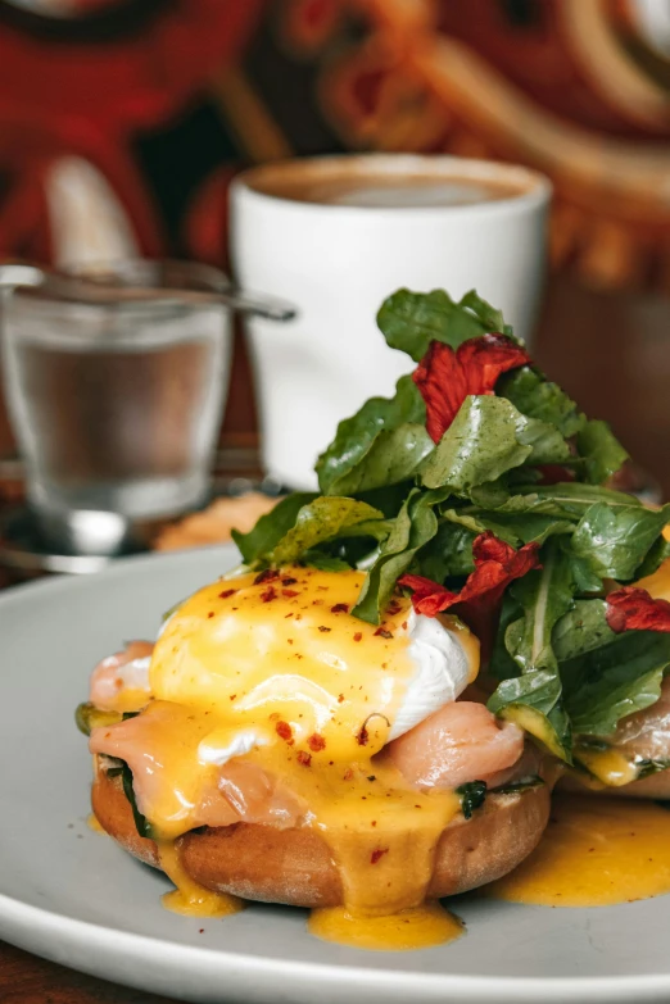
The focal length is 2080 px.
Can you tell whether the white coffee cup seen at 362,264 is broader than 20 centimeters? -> no
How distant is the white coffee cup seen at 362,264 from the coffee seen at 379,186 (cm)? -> As the crow flies, the coffee seen at 379,186 to the white coffee cup seen at 362,264 is 7.4 centimeters.
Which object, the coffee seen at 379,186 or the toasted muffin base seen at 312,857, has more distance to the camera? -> When the coffee seen at 379,186 and the toasted muffin base seen at 312,857 are compared by camera distance, the farther is the coffee.
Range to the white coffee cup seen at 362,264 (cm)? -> The distance from the camera to the white coffee cup seen at 362,264 is 60.7 centimeters.
